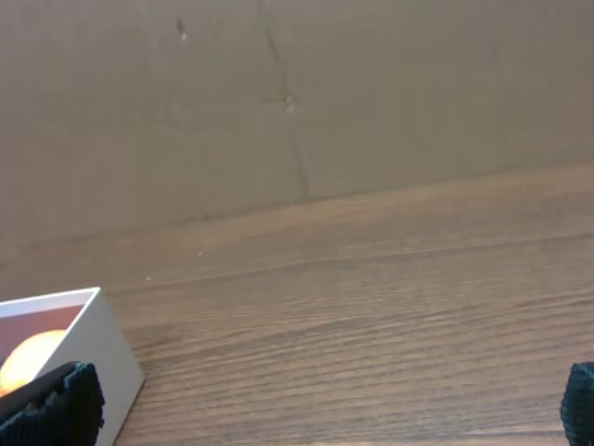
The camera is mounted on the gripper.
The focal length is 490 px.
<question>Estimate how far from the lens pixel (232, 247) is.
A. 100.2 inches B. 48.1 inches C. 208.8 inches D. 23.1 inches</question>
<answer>D.</answer>
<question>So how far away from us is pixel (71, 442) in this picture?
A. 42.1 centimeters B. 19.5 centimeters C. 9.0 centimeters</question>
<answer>C.</answer>
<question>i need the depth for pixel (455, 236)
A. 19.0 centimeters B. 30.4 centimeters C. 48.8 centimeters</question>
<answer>C.</answer>
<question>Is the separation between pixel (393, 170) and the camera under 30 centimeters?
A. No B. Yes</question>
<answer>A.</answer>
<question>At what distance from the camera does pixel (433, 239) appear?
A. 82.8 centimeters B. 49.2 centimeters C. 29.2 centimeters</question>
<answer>B.</answer>
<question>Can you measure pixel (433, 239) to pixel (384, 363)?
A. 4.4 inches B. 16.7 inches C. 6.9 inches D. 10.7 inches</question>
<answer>C.</answer>
